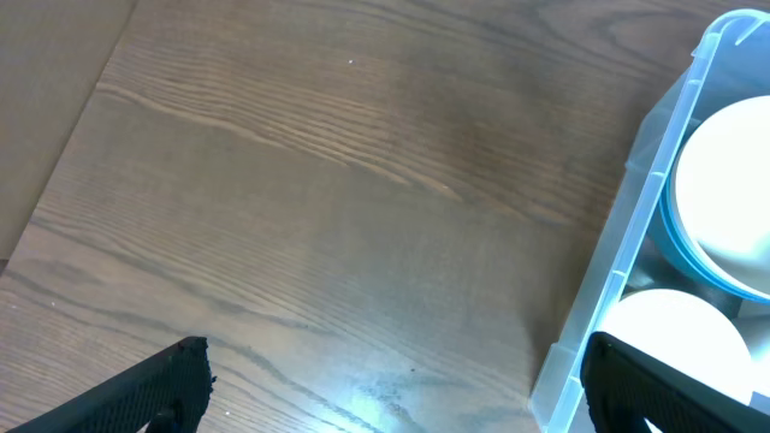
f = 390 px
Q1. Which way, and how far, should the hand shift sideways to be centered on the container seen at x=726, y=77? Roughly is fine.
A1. That's 31 cm to the right.

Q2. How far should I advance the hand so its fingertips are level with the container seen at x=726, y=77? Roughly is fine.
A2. It's 31 cm.

